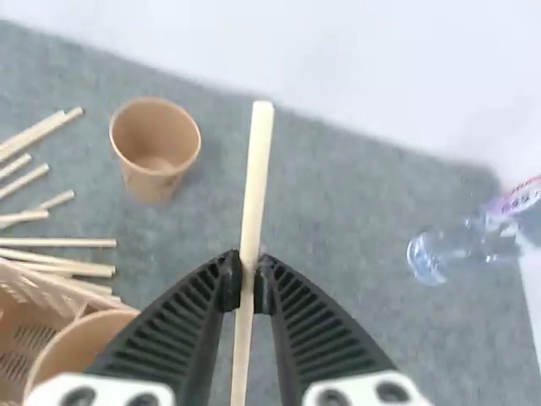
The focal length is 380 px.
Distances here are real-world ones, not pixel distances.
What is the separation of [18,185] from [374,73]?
0.40m

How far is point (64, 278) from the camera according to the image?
339mm

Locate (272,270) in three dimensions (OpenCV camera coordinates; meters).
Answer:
(0.002, 0.022, 0.124)

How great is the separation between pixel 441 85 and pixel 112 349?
1.611 ft

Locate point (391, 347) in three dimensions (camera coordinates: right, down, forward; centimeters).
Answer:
(13.5, 15.8, 41.6)

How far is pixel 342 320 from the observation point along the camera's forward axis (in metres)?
0.10

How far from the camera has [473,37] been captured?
0.41 metres

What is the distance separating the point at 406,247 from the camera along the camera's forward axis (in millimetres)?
480

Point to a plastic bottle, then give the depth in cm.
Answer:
(469, 241), 40.3 cm

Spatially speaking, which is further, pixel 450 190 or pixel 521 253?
pixel 450 190

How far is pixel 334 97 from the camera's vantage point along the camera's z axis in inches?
19.71

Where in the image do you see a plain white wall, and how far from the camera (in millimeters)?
[380,51], 437 millimeters

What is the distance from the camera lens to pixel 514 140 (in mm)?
539

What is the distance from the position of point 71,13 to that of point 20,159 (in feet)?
0.59

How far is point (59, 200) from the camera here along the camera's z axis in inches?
14.47

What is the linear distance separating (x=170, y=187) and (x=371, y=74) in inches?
10.93

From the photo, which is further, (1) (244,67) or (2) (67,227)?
(1) (244,67)

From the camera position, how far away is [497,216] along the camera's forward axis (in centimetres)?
37.3

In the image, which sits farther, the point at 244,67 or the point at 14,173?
the point at 244,67
